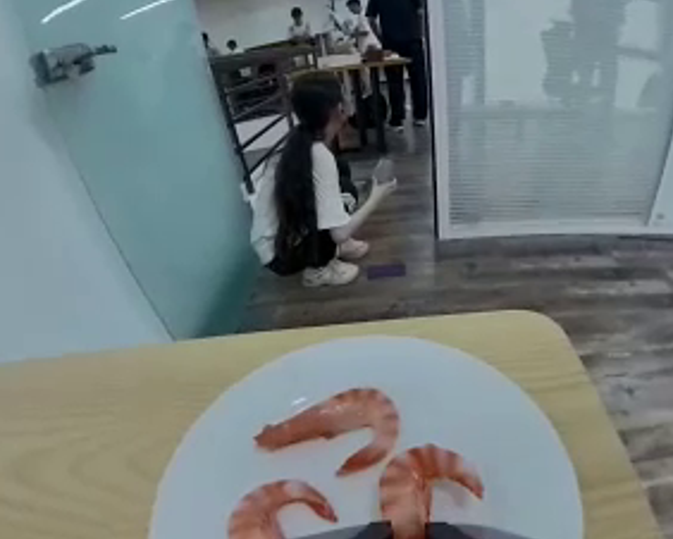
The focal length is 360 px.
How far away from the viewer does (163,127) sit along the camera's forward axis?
3.742 ft

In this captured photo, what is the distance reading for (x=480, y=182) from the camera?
1528 millimetres

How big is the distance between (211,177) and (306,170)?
1.359 feet

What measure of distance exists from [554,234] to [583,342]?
755 mm

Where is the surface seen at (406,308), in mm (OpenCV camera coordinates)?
(261, 144, 1325)

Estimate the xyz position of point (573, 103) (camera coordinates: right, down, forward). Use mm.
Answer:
(939, -738, 1275)

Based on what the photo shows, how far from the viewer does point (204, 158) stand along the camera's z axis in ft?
4.50

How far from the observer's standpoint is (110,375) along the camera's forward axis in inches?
8.59

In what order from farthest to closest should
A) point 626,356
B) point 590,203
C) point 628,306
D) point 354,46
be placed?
point 354,46, point 590,203, point 628,306, point 626,356

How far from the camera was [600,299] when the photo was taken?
1.14 meters

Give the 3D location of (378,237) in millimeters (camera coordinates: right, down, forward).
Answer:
(209, -167, 1843)

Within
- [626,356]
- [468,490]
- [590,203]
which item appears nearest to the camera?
[468,490]

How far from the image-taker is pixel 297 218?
1.33 meters

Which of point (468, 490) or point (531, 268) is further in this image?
point (531, 268)

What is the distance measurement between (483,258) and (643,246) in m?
0.83

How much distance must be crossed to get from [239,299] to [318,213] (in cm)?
52.1

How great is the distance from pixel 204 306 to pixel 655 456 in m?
1.46

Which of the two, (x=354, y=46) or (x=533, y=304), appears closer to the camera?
(x=533, y=304)

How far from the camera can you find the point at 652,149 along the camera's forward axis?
49.88 inches

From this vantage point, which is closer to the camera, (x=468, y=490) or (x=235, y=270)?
(x=468, y=490)

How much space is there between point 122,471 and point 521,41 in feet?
5.42

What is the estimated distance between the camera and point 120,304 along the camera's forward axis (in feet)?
2.99

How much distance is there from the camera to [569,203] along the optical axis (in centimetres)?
149.1
